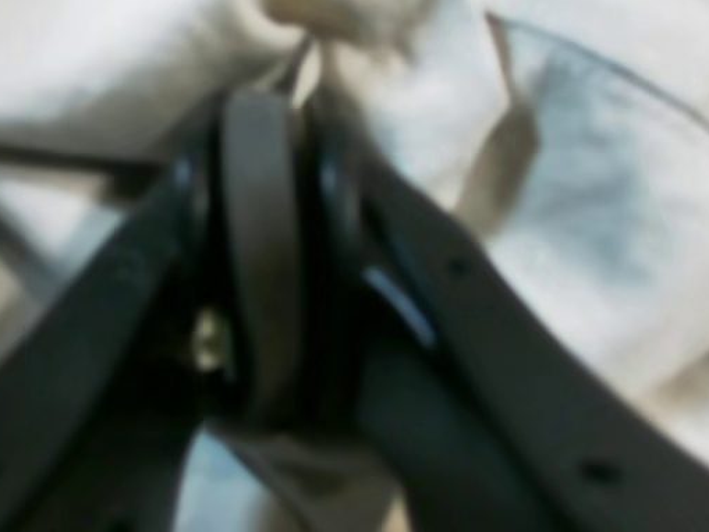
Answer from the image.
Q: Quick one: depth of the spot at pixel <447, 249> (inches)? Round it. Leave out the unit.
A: 3
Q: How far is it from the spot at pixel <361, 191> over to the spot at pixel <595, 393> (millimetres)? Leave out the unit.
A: 39
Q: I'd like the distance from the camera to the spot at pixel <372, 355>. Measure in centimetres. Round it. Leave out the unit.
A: 9
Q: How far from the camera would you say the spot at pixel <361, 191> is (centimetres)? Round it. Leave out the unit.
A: 10
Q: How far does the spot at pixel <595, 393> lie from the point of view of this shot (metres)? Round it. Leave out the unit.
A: 0.07
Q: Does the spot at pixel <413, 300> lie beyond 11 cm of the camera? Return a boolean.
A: false
